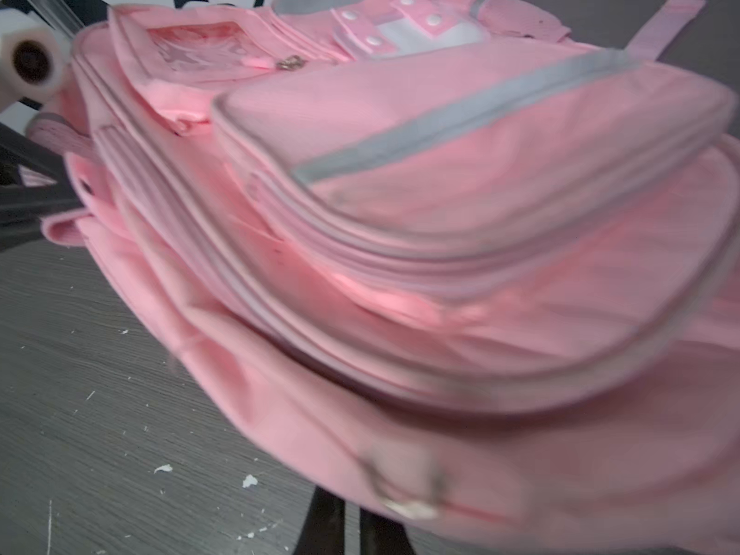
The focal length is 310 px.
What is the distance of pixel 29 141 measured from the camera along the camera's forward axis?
5.35 inches

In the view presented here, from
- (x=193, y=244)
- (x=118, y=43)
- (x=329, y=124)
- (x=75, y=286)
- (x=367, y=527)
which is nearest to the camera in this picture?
(x=367, y=527)

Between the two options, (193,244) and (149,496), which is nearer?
(193,244)

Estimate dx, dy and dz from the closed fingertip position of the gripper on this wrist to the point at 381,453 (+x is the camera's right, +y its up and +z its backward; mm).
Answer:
(8, 12, 21)

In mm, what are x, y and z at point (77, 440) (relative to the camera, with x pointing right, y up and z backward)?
(-261, -135, -264)

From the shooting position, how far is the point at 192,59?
0.541 feet

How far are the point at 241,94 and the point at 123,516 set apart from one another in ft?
0.96

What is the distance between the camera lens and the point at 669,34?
0.27m

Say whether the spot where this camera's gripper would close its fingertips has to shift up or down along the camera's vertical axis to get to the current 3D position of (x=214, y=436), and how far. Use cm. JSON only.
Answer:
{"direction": "down", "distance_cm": 6.3}

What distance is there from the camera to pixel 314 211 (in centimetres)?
9.1

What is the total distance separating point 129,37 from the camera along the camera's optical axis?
0.499ft

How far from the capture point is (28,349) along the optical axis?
0.33m

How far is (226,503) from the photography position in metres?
0.21

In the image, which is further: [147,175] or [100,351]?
[100,351]

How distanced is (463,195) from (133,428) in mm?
311

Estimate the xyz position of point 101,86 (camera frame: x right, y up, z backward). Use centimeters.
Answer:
(-12.0, 8.0, -13.3)

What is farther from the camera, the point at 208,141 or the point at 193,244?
the point at 208,141

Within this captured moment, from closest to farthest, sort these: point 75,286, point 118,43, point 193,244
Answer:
point 193,244 < point 118,43 < point 75,286

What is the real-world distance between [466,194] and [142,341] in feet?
1.06

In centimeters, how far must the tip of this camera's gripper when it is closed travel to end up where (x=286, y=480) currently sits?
14.7

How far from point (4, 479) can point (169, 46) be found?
379mm

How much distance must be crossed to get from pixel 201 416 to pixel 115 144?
0.20 m

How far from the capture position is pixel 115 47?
14.6 cm

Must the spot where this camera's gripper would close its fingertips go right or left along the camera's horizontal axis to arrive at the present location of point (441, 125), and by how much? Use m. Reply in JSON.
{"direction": "right", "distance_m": 0.031}

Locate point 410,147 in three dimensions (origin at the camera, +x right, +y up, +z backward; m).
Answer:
(0.014, 0.042, -0.107)

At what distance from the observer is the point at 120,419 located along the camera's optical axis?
261 mm

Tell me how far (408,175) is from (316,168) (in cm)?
3.0
